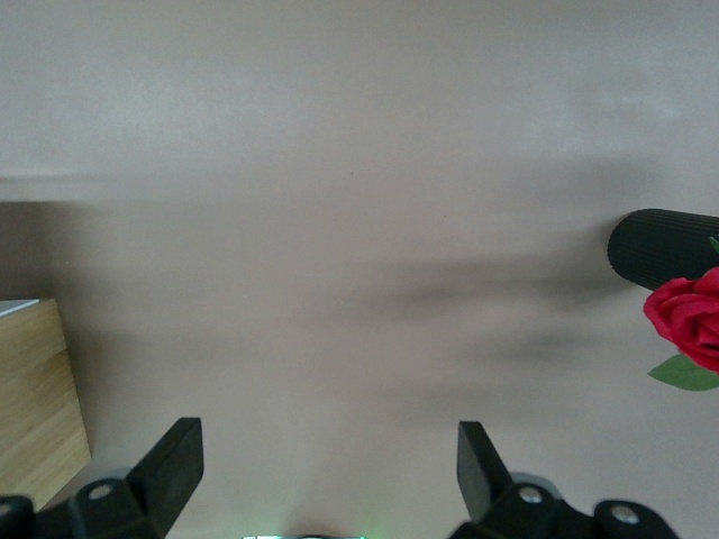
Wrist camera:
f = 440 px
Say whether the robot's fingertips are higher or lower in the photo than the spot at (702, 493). higher
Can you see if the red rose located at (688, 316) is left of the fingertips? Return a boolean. false
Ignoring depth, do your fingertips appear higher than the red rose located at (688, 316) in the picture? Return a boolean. false
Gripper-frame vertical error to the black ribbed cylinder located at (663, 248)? up by 5.0 cm
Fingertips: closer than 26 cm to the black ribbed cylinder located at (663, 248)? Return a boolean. false
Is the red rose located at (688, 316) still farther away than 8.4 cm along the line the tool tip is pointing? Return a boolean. false
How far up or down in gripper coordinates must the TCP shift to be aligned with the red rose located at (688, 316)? up by 2.9 cm
